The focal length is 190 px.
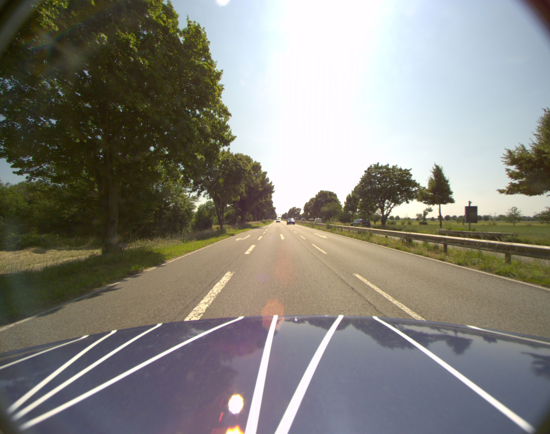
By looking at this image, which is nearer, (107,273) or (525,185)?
(107,273)

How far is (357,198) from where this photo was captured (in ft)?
123

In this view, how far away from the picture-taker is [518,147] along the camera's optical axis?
16.4 m

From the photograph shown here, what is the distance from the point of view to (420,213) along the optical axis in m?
72.5

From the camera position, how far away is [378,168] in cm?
3475

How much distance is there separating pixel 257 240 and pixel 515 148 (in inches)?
926

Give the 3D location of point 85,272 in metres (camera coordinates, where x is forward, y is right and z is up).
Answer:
(6.25, -6.16, -1.72)

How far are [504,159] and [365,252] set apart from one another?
18.6 metres

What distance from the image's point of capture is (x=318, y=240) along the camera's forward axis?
1372 cm

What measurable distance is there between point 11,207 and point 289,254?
105 feet

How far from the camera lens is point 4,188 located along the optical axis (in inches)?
847

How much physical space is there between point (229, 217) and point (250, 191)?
2624 centimetres

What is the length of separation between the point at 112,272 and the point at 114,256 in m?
1.21

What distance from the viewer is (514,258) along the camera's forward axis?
5.02 metres

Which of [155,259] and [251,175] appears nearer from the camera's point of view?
[155,259]

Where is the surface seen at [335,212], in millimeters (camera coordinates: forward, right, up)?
(67785, 20907, 2469)

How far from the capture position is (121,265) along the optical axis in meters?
7.08

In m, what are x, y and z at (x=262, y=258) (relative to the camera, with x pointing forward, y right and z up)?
(8.19, -0.58, -1.67)

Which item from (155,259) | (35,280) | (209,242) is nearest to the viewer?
(35,280)

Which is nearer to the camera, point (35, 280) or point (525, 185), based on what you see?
point (35, 280)

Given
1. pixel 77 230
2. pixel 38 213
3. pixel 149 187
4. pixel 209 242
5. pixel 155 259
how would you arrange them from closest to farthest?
1. pixel 155 259
2. pixel 149 187
3. pixel 209 242
4. pixel 77 230
5. pixel 38 213

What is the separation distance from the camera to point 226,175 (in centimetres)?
2274

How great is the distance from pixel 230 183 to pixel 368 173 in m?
25.3
